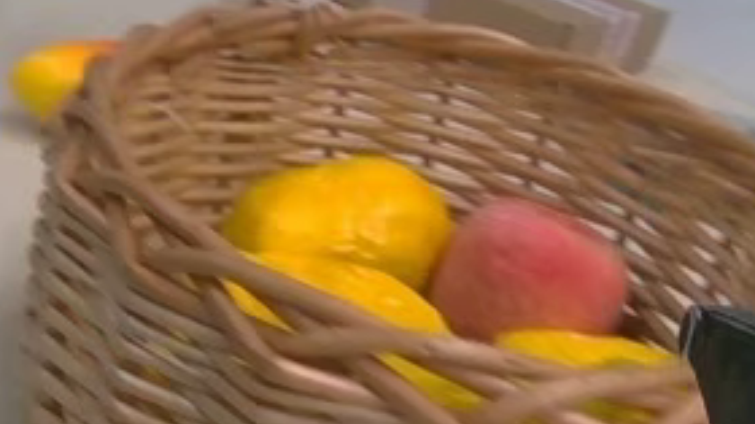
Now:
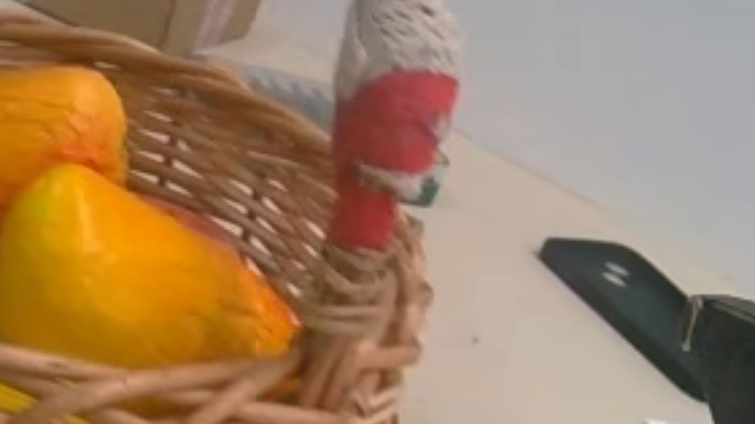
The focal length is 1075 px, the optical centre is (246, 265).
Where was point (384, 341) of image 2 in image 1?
out of view
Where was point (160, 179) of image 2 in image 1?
[525, 181]
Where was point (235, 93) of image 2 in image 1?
[619, 85]
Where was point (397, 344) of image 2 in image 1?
out of view
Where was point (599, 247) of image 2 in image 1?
out of view
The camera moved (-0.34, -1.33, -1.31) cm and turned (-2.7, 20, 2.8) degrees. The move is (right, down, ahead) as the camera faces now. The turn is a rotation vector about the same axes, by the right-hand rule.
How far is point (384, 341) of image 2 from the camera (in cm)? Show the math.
Match in image 1: out of view, so can't triangulate
Estimated depth ~ 23.6 cm
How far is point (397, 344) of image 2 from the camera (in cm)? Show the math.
Match in image 1: out of view, so can't triangulate
Estimated depth ~ 23.7 cm
